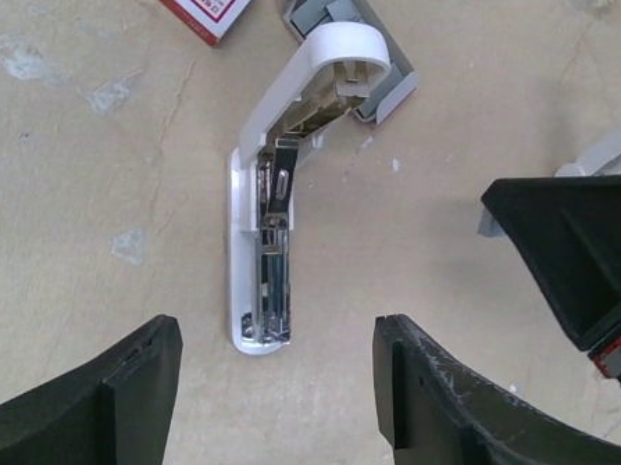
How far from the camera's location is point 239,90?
0.983 feet

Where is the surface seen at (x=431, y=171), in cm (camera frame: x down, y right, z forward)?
(-3.6, 7.0, 34.8)

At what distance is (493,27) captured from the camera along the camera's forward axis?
363 mm

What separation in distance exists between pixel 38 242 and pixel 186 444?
12.1 cm

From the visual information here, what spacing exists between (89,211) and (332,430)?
173 millimetres

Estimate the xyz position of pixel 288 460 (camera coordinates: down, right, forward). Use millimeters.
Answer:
(121, -12, 318)

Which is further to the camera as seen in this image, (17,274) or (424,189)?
(424,189)

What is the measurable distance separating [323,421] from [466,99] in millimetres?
204

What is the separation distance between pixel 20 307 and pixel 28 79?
100 mm

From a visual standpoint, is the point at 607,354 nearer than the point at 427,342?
No

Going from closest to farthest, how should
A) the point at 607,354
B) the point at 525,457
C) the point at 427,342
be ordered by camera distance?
the point at 525,457
the point at 427,342
the point at 607,354

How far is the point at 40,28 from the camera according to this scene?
26.2cm

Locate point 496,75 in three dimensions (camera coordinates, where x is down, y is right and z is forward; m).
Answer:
(-0.097, 0.114, 0.365)

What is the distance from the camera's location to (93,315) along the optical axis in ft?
0.90

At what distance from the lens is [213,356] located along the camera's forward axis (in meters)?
0.30

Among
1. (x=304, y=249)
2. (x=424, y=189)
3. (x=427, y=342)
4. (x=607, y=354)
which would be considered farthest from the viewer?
(x=424, y=189)

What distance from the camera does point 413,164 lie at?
1.123 ft

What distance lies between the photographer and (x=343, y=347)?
1.078ft

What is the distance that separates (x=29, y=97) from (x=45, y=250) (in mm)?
67

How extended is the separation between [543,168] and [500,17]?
9.9 centimetres

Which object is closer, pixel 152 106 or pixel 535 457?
pixel 535 457

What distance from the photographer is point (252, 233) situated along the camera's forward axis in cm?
28.4

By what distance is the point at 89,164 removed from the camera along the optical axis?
27.2 cm
